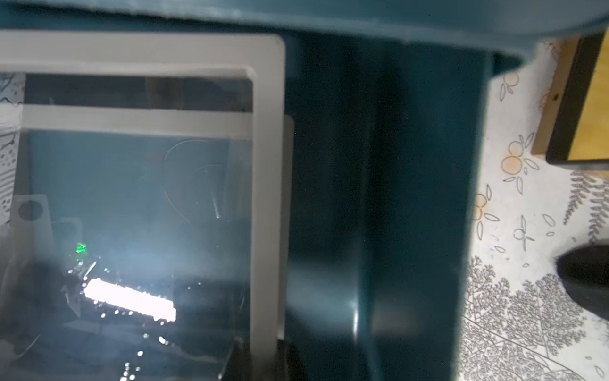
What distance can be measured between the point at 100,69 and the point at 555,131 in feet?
0.796

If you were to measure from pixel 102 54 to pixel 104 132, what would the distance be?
33mm

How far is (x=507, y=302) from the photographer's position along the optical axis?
227 millimetres

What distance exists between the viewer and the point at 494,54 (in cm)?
6.6

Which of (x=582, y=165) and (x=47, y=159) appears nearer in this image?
(x=47, y=159)

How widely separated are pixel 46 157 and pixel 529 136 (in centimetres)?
26.2

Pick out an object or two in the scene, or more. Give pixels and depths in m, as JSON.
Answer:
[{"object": "grey box", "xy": [61, 48], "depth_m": 0.069}]

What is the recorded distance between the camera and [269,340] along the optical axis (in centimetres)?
8.5

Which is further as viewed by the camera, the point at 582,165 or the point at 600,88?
the point at 600,88

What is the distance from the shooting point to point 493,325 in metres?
0.226

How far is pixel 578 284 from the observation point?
217 mm

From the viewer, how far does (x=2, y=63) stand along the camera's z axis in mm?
67

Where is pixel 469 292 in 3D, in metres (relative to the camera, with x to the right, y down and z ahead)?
(0.104, 0.061, 0.223)

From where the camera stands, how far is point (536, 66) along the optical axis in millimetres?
219

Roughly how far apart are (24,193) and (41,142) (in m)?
0.018

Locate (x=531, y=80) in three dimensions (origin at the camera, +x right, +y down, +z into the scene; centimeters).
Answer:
(14.2, -6.6, 21.9)

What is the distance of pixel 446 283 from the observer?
0.260ft

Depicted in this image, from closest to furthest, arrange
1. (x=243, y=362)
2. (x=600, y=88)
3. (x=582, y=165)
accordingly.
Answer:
1. (x=243, y=362)
2. (x=582, y=165)
3. (x=600, y=88)
